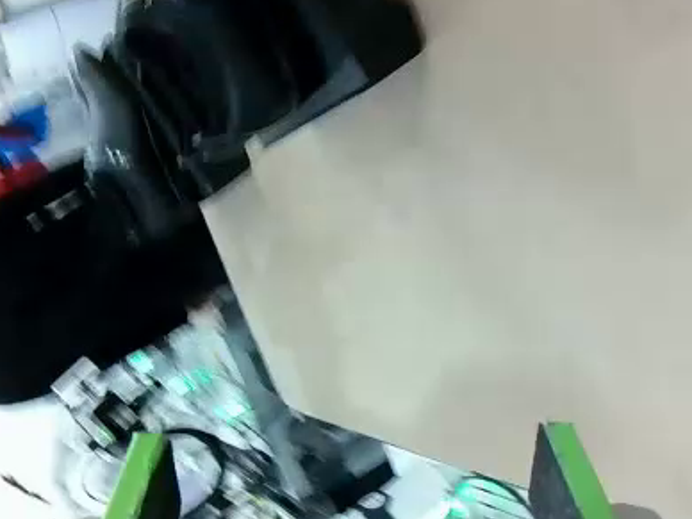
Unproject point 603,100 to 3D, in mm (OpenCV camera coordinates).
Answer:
(147, -90, 343)

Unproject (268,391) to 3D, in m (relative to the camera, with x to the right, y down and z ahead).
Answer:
(-0.248, 0.422, 2.039)

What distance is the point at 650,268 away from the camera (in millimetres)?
358

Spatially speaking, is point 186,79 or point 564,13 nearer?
point 564,13

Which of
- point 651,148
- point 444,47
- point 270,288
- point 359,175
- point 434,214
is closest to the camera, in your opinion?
point 651,148

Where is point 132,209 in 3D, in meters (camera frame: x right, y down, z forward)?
(-0.282, -0.067, 0.826)

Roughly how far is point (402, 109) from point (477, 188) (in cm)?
9.3

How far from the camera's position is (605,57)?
1.082ft

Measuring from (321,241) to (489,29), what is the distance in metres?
0.376

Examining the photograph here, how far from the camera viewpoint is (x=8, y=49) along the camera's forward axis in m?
3.506

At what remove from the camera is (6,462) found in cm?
410.6

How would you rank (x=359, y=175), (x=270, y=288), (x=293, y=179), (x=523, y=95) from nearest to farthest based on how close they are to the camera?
(x=523, y=95) < (x=359, y=175) < (x=293, y=179) < (x=270, y=288)

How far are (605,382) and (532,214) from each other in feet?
0.420

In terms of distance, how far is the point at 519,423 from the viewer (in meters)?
0.532

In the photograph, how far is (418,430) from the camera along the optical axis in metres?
0.702

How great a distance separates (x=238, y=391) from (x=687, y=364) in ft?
5.928

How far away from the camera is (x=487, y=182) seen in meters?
0.456

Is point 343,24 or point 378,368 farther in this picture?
point 378,368

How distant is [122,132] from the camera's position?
772mm

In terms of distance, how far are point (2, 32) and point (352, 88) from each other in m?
3.918

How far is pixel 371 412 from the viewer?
78.6 cm

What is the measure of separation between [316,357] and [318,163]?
0.322 metres
